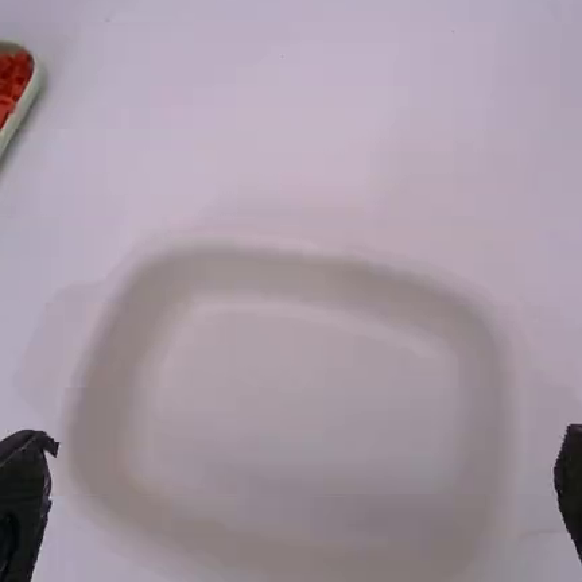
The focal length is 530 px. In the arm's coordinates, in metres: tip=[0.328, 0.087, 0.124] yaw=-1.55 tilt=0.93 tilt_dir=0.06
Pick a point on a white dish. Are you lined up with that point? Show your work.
White dish: pixel (287, 379)
Where the gripper would land if lowered straight down: (330, 505)
Gap right in the picture: about -0.020 m
Gap up in the picture: about 0.058 m
Picture right, in the arm's axes = (cos(yaw), sin(yaw)) = (cos(-1.55), sin(-1.55)) = (0.021, -1.000)
Picture up, in the arm's axes = (-sin(yaw), cos(yaw)) = (1.000, 0.021)
Move = gap right * picture right + gap up * picture up = -0.020 * (0.021, -1.000) + 0.058 * (1.000, 0.021) = (0.058, 0.021) m
Target = tip + move = (0.328, 0.087) + (0.058, 0.021) = (0.386, 0.108) m
Distance to move = sqrt(0.058^2 + 0.021^2) = 0.062 m
Lined up (within 0.02 m)? 0.062 >= 0.02, so no
